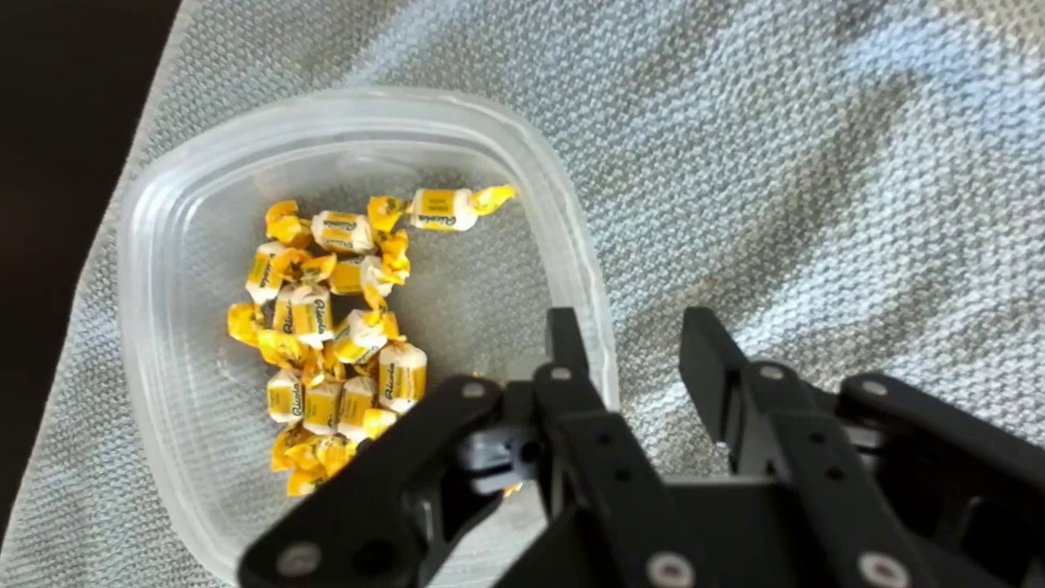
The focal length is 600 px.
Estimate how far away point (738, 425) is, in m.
0.132
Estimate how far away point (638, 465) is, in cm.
9.1
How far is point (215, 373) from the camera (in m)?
0.248
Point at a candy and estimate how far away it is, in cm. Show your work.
Pixel: (401, 358)
Opposite edges: (379, 378), (425, 378)
Size in the image = 425 - 379 = 46 px
Real size: about 1.8 cm
Depth = focal length * real size / size in the image = 600 * 1.8 / 46 = 23.5 cm
